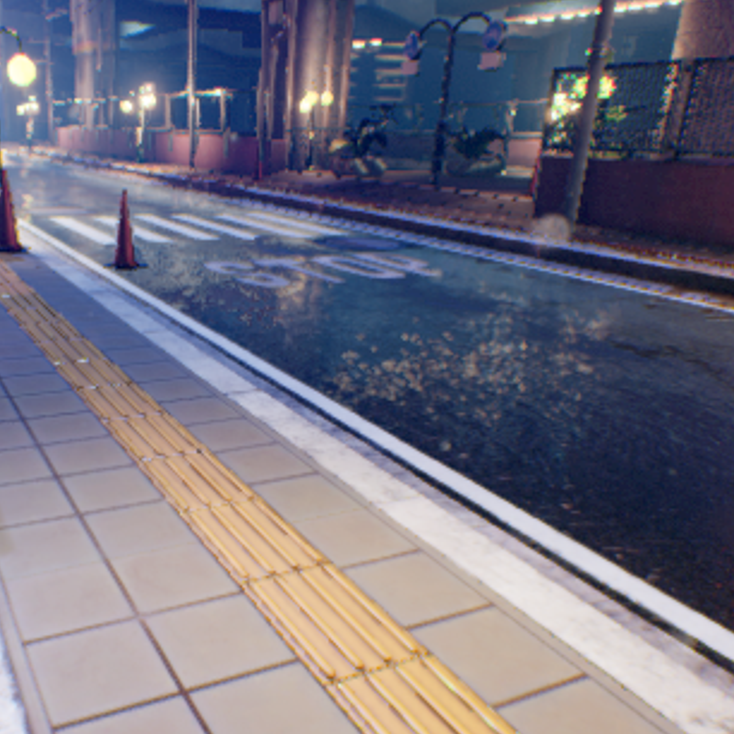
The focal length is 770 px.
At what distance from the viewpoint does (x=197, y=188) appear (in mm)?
19828

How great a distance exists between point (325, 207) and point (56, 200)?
5797 millimetres

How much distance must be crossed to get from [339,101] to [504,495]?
20.7 meters

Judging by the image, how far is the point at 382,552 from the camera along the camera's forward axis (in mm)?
2589

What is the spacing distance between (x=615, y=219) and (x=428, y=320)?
6322mm

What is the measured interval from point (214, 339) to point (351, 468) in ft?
9.60

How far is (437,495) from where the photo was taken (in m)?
3.54

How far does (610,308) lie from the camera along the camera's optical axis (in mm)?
8054

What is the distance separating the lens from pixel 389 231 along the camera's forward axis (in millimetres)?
13069

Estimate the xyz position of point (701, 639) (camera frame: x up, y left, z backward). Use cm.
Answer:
(-91, -107, -272)

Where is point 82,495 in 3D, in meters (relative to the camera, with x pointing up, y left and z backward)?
(-0.49, 1.08, -2.73)

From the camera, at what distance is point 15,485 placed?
2.74 metres

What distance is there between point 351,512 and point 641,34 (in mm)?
67754

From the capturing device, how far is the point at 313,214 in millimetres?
15072

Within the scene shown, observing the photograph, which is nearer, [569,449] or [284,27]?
[569,449]

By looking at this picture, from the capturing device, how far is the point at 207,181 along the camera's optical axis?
2016 cm

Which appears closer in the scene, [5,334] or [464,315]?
[5,334]

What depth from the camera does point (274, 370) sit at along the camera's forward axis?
17.1 ft

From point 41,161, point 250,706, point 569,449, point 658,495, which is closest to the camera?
point 250,706

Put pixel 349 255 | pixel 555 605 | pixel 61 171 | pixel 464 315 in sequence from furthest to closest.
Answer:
pixel 61 171 > pixel 349 255 > pixel 464 315 > pixel 555 605

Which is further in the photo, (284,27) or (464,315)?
(284,27)

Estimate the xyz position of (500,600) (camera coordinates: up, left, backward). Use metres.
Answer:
(-0.72, -0.38, -2.40)

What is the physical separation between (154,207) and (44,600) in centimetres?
1409
